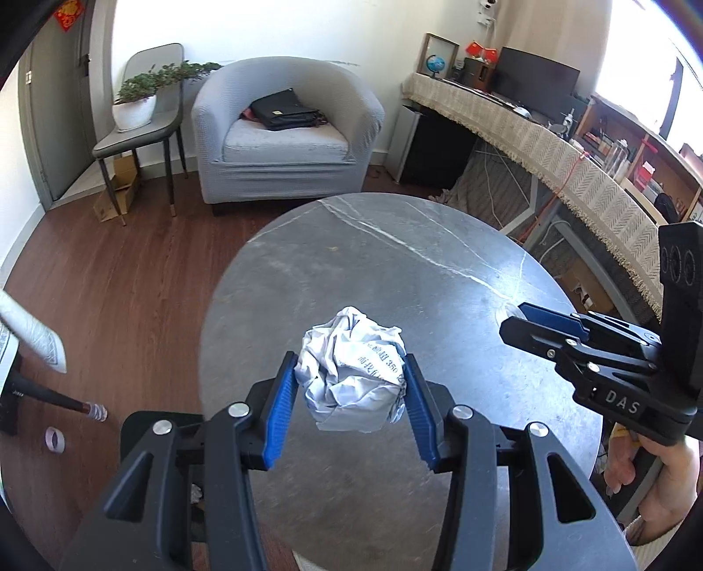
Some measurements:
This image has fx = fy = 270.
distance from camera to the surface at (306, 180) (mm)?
983 mm
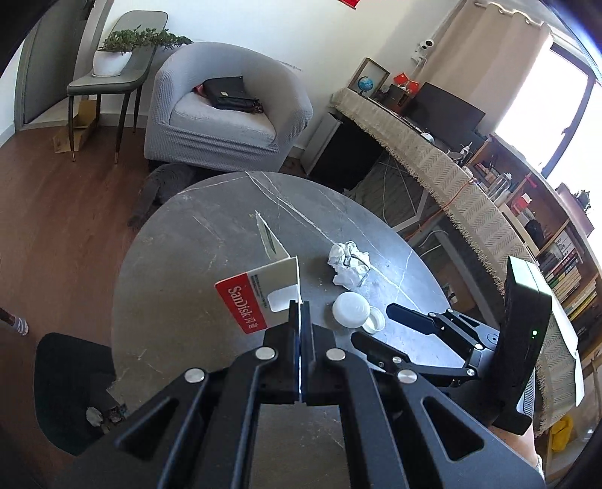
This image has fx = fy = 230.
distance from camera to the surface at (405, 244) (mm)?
425 mm
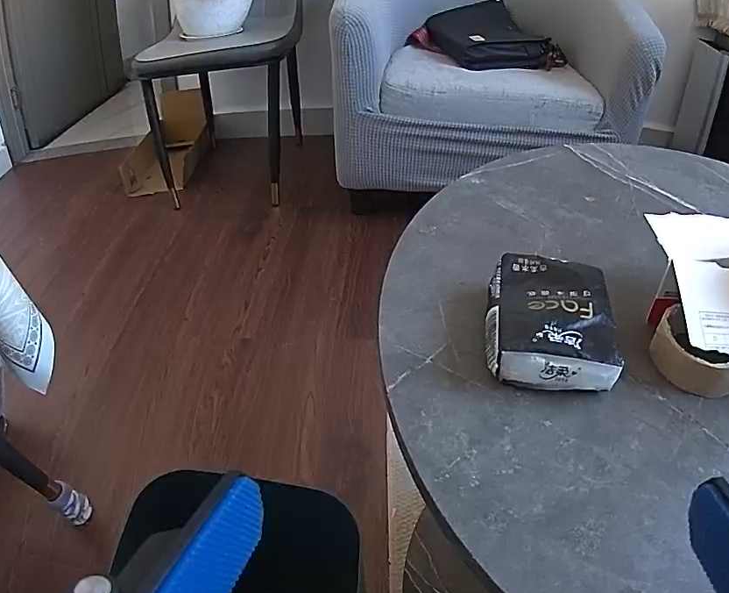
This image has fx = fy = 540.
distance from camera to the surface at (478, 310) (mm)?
265 mm
